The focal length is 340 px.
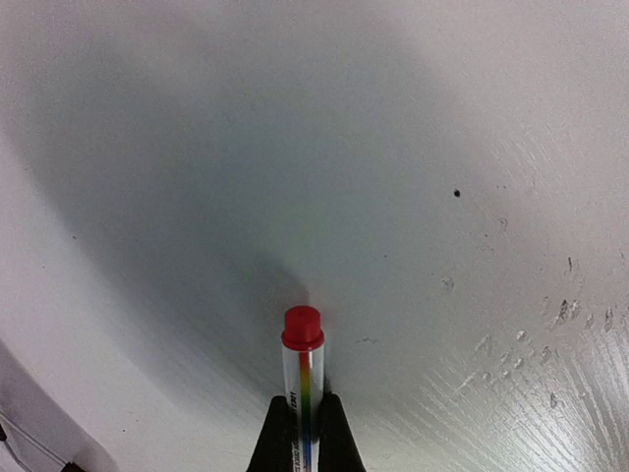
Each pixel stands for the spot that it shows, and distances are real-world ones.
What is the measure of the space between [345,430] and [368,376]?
1.9 centimetres

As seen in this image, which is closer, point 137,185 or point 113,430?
point 137,185

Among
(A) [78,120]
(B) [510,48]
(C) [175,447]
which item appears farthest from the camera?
(C) [175,447]

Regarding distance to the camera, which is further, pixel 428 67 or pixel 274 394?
pixel 274 394

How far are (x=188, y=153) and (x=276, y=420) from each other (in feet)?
0.236

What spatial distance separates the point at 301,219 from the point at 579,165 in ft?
0.227

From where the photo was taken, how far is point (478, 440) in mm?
88

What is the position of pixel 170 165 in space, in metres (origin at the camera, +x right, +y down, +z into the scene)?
(-0.036, -0.019, 0.082)

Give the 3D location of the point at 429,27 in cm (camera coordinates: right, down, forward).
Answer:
(2.6, -4.5, 6.0)

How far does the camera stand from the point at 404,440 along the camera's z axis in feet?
0.307

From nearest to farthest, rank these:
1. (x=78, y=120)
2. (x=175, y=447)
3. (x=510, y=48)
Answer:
1. (x=510, y=48)
2. (x=78, y=120)
3. (x=175, y=447)

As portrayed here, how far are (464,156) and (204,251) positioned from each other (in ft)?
0.224

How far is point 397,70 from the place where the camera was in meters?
0.065

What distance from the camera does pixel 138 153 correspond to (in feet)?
0.274

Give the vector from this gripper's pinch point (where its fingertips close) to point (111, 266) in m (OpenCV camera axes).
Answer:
(-0.066, -0.041, 0.003)

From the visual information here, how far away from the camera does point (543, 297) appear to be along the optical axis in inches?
2.81

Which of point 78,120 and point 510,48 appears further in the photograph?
point 78,120

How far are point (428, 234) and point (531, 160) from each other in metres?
0.030

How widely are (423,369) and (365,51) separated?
81 mm

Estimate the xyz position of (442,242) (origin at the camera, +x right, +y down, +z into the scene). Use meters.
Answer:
(0.031, 0.001, 0.074)

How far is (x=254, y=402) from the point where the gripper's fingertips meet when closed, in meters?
0.021

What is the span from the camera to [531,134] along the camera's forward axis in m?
0.062

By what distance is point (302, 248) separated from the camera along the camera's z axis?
81 millimetres

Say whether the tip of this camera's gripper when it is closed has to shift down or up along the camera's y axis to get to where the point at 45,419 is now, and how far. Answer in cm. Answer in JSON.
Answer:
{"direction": "down", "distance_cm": 7.3}

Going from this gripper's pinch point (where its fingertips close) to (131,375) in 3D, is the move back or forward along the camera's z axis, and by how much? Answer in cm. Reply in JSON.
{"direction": "forward", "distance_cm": 1.8}

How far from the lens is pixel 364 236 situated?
0.253 ft

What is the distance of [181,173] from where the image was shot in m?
0.082
